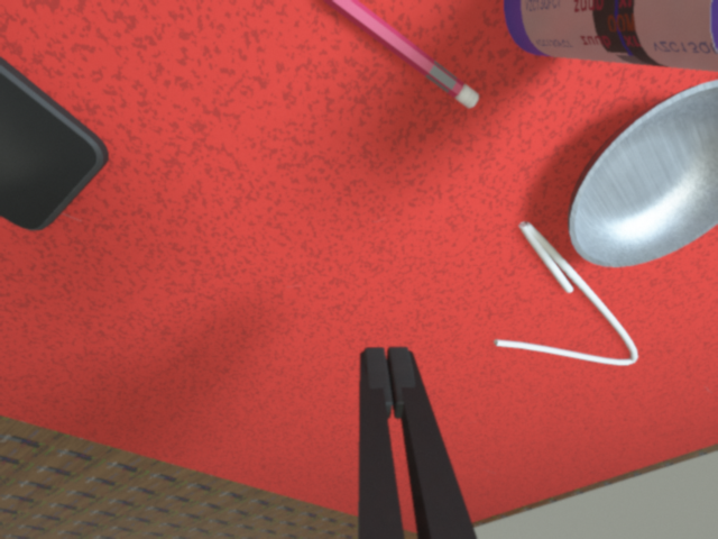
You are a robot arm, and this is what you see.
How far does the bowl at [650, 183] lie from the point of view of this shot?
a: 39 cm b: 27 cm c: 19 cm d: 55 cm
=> c
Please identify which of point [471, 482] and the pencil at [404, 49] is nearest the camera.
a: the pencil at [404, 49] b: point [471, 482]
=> a
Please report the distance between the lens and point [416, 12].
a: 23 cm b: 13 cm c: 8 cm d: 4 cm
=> b
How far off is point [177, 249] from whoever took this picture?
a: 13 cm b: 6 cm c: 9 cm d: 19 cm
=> d
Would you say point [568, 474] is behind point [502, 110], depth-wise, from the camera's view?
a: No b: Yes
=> b
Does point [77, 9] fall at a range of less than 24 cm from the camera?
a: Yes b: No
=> a
